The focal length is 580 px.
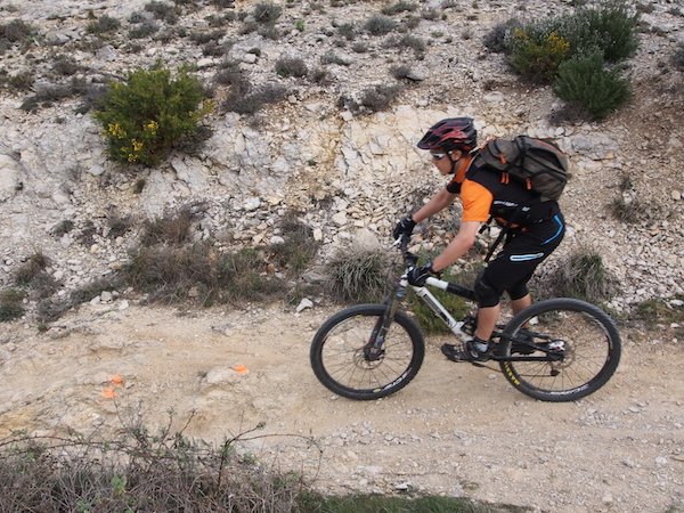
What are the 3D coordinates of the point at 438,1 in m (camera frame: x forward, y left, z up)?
(12.05, -1.99, 5.28)

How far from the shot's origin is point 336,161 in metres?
8.81

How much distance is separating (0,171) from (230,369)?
19.5 feet

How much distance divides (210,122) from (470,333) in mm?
6041

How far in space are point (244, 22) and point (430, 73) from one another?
4.38 m

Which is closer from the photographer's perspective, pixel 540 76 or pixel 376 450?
pixel 376 450

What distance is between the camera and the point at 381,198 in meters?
8.32

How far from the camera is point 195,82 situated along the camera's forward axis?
9.18 meters

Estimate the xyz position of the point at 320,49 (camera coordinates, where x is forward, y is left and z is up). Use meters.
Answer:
(10.75, 0.40, 3.86)

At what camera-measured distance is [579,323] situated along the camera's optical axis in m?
4.99

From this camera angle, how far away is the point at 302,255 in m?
7.53

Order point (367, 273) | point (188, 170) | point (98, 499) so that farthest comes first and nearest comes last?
point (188, 170) → point (367, 273) → point (98, 499)

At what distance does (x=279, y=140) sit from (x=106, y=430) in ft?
17.3

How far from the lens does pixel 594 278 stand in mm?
6720

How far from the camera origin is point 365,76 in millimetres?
9944

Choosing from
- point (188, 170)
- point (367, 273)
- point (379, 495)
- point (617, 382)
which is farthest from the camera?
point (188, 170)

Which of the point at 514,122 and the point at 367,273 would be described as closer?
the point at 367,273

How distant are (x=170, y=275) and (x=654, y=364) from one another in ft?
18.3

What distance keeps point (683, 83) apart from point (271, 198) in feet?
20.9

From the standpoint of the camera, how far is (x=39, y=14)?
1254 cm

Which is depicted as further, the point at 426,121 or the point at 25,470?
the point at 426,121

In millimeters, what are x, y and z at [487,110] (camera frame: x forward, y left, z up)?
(9187, -2286, 2310)

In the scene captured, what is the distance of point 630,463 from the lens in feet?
14.8
